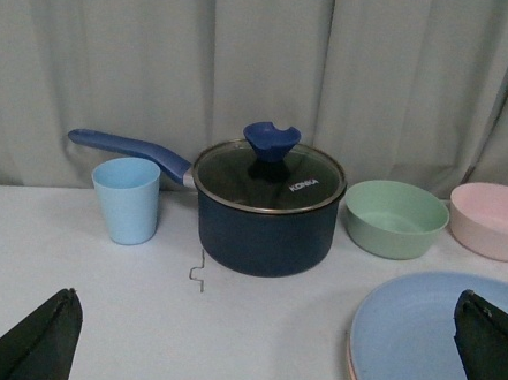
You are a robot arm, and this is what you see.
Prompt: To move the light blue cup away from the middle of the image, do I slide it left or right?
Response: left

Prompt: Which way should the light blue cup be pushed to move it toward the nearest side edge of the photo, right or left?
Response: left

